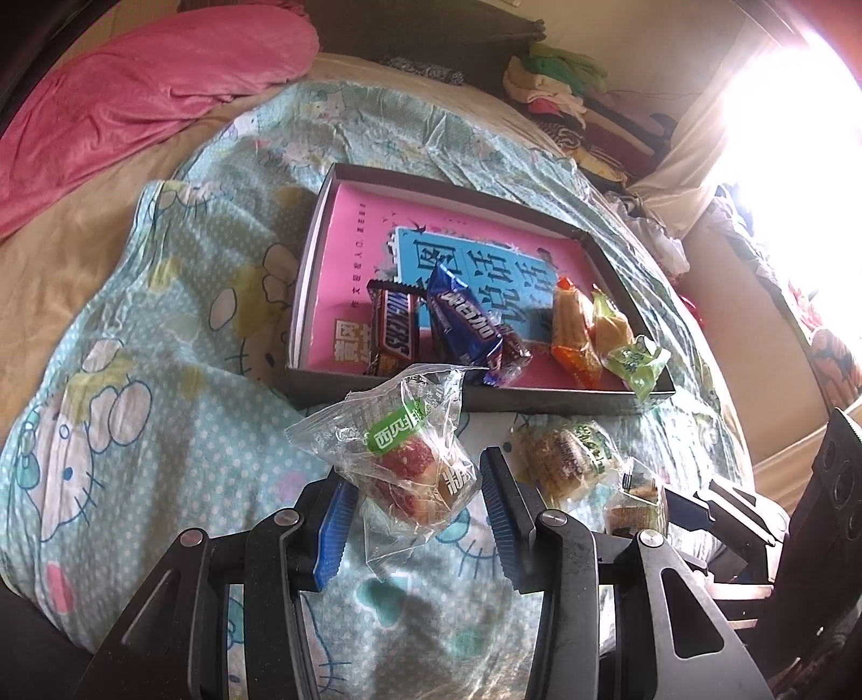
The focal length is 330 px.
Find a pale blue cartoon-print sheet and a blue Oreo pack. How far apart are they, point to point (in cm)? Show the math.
Pale blue cartoon-print sheet: at (151, 431), depth ≈ 12.1 cm
Blue Oreo pack: at (465, 334), depth ≈ 15.7 cm
Gap across the image ≈ 16.2 cm
Depth gap = 15.7 - 12.1 = 3.6 cm
Distance = sqrt(gap across the image^2 + depth gap^2) = sqrt(16.2^2 + 3.6^2) = 16.6 cm
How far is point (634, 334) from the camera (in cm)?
28.4
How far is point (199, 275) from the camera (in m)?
0.189
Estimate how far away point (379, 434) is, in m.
0.084
